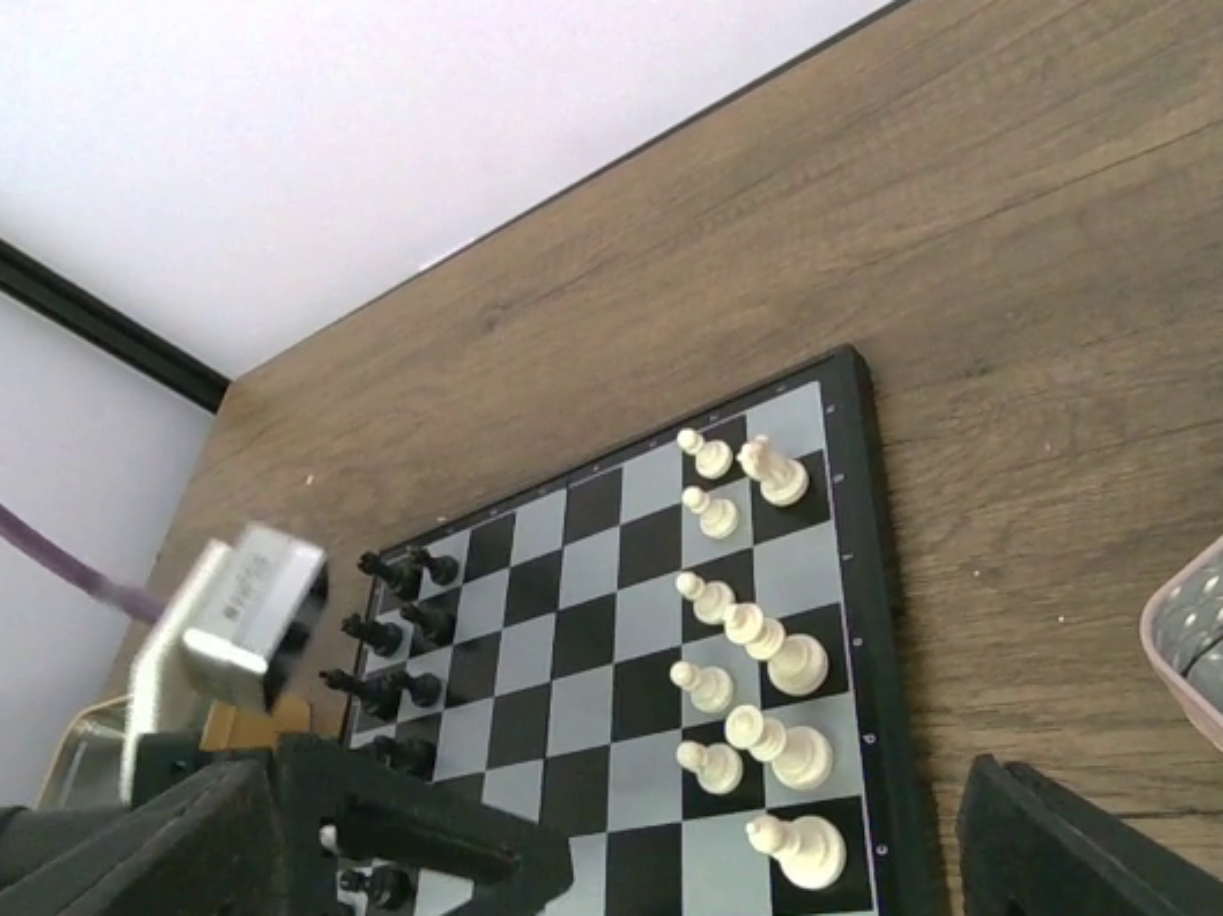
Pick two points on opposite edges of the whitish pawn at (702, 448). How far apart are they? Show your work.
Actual span: about 2.5 cm
Edges: (683, 429), (727, 473)
Span in pixels = sqrt((727 - 683)^2 + (473 - 429)^2) = 62 px
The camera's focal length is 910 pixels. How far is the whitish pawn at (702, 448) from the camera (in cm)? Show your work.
Depth = focal length * actual span / span in pixels = 910 * 2.5 / 62 = 36.7 cm
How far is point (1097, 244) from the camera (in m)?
0.319
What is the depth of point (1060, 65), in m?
0.370
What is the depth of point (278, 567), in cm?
24.9
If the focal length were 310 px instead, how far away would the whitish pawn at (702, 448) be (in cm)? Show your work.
Depth = focal length * actual span / span in pixels = 310 * 2.5 / 62 = 12.5 cm
